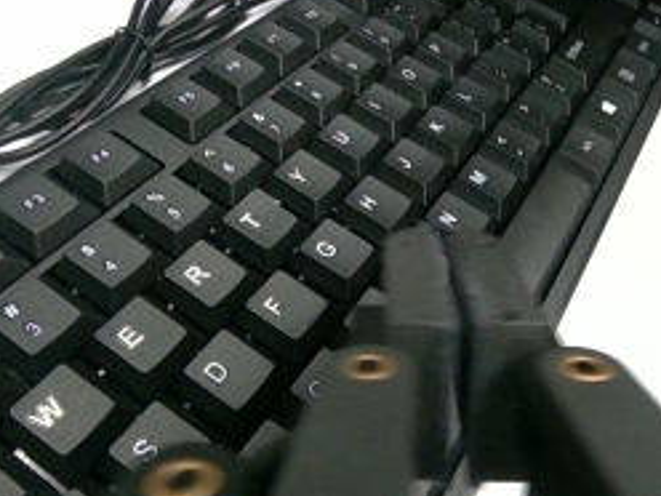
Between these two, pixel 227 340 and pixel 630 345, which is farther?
pixel 630 345

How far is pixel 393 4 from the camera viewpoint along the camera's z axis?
200mm

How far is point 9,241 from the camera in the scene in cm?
13.4

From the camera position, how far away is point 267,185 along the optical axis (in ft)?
0.488

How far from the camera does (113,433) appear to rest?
0.112 m

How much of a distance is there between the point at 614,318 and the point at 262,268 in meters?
0.098

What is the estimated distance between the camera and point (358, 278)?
13.6cm

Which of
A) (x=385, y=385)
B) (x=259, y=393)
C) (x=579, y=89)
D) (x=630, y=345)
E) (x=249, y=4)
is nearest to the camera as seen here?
(x=385, y=385)

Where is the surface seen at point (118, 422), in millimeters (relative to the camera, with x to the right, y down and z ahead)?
(-39, 33, 113)

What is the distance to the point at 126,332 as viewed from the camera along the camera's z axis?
0.396 feet

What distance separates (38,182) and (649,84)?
0.198 meters

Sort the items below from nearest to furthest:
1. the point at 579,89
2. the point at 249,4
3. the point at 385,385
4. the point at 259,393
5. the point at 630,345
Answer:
the point at 385,385, the point at 259,393, the point at 630,345, the point at 579,89, the point at 249,4

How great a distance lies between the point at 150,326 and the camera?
122 mm

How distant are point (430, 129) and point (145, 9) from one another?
0.107 metres

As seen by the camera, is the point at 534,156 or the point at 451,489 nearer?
the point at 451,489

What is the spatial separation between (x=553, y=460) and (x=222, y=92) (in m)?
0.137

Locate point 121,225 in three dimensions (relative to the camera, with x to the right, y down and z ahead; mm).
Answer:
(-48, -5, 139)

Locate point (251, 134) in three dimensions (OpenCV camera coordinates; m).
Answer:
(-0.021, -0.030, 0.157)

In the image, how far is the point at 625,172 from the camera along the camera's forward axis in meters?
0.173

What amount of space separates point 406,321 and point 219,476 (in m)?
0.032

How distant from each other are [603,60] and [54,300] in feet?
0.641

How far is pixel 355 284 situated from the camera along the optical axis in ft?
0.445
